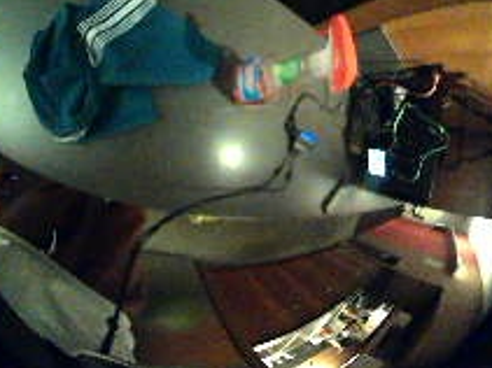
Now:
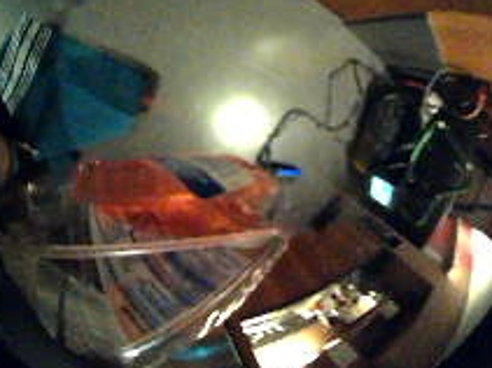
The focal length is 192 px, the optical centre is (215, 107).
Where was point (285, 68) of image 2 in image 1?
hidden
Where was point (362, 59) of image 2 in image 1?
hidden
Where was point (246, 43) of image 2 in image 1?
[277, 46]
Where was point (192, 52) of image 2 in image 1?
[249, 46]
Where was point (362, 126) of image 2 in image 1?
[350, 118]
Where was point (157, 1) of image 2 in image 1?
[228, 12]
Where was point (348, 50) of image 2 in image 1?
hidden
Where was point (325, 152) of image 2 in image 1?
[328, 130]
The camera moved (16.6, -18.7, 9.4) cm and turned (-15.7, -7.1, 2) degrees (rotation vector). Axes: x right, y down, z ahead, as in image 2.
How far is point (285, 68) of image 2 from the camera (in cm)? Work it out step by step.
Match in image 1: hidden, so can't triangulate
Estimated depth ≈ 33.1 cm
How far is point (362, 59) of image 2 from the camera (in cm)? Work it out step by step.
Match in image 1: hidden, so can't triangulate
Estimated depth ≈ 37.0 cm
